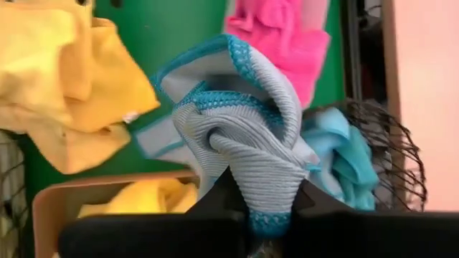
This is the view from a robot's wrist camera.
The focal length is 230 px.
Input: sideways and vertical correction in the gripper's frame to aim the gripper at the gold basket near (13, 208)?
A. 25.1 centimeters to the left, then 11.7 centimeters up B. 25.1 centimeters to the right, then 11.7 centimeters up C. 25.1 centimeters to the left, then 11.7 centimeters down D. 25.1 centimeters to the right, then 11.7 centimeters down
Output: C
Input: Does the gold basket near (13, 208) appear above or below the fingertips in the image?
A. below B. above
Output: A
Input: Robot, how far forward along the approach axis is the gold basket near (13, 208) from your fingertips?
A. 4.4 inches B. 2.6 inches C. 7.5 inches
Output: A
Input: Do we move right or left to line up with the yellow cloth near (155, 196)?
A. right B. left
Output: B
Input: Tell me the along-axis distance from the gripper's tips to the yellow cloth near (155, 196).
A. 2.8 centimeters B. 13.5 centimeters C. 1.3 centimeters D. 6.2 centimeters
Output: B
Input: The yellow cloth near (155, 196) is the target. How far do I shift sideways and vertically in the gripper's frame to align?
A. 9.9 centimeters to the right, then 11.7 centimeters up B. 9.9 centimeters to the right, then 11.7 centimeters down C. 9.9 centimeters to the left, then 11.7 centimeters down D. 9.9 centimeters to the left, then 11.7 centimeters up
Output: C
